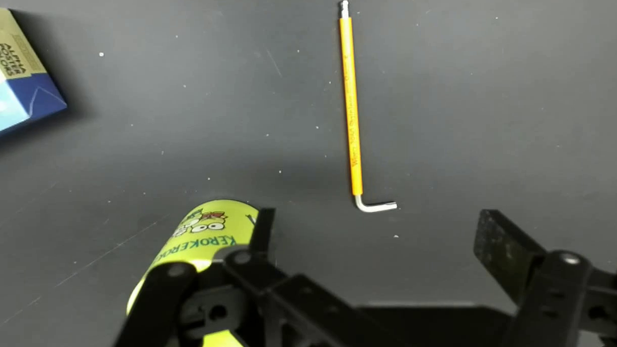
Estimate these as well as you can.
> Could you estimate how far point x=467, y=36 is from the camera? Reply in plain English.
Relative to the camera, point x=467, y=36 sits at a depth of 270 millimetres.
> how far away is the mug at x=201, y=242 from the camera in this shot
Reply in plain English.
The mug at x=201, y=242 sits 229 millimetres from the camera.
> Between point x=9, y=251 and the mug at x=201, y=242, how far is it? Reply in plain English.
A straight line from the mug at x=201, y=242 to point x=9, y=251 would be 197 millimetres long.
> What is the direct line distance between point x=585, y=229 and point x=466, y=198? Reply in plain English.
Point x=585, y=229 and point x=466, y=198 sit about 113 millimetres from each other.
